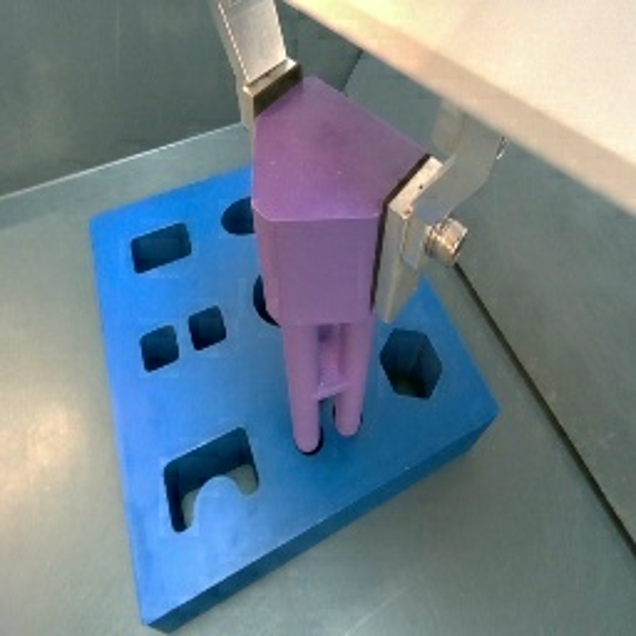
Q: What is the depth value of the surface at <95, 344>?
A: 31 cm from the camera.
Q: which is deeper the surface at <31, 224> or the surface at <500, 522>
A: Looks like the surface at <31, 224>.
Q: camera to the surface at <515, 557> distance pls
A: That's 26 cm.
